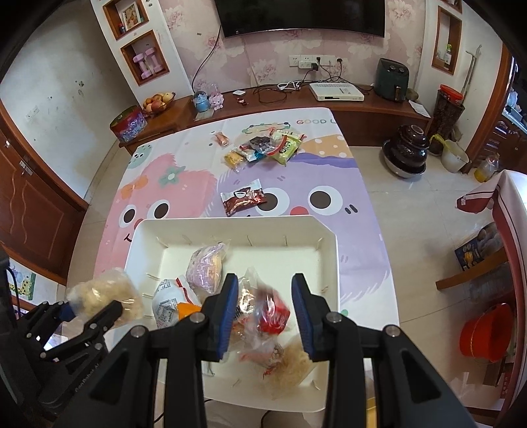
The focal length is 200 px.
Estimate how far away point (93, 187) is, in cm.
161.1
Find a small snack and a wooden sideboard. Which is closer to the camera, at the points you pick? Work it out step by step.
Small snack: pixel (247, 197), depth ≈ 37.2 cm
Wooden sideboard: pixel (368, 122), depth ≈ 108.2 cm
Comparison: 37.2 < 108.2
Answer: small snack
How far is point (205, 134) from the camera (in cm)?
52.5
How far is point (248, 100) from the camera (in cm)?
114.4
